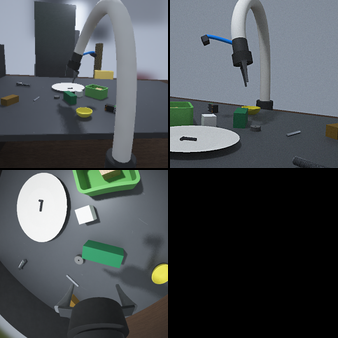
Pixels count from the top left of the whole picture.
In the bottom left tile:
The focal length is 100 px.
**Question:** Find the distance between the hex key near column 41, row 204 and the camera.
**Answer:** about 29.2 centimeters

**Question:** How far from the spot at column 2, row 270 is the hex key near column 41, row 204?
**Answer:** about 72.8 centimeters

**Question:** How far does the spot at column 34, row 262 lie from the point of view of this shot?
**Answer:** about 46.0 centimeters

**Question:** how far between the spot at column 104, row 257 and the block near column 102, row 253
**Answer:** about 1.1 centimeters

**Question:** Depth reading at the gear near column 79, row 259?
**Answer:** about 33.4 centimeters

**Question:** When you look at this photo, can you tell me which of the two, the bin near column 97, row 180 or the bowl near column 162, row 273, is positioned farther away from the camera that took it?
**Answer:** the bowl

**Question:** Am I right that the spot at column 31, row 309 is closer to the camera than the block near column 102, row 253, or not?
**Answer:** no

